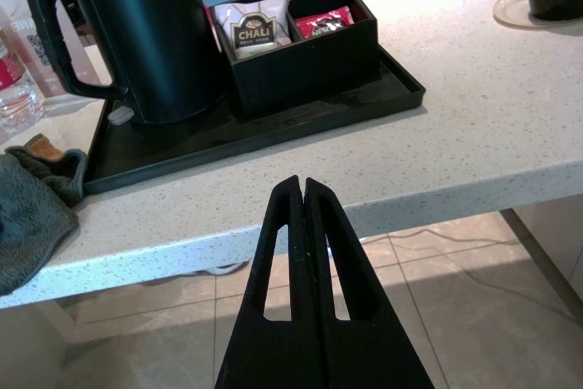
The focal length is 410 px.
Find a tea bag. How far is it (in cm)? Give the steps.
Pixel: (253, 21)
Opposite edges: (224, 32), (286, 24)
Size in pixels = √((286 - 224)² + (32 - 24)²) = 63 px
True size ≈ 7.4 cm
Distance from the camera = focal length × true size / size in pixels = 410 × 7.4 / 63 = 48.2 cm
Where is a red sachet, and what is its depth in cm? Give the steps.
Pixel: (332, 24)
Opposite edges: (299, 29), (351, 14)
Size in pixels = √((351 - 299)² + (29 - 14)²) = 54 px
True size ≈ 6.4 cm
Distance from the camera = focal length × true size / size in pixels = 410 × 6.4 / 54 = 48.6 cm
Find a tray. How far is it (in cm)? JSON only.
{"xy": [140, 152], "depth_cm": 48.0}
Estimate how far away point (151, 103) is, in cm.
49.4
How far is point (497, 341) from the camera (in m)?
1.110
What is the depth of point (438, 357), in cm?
112.0
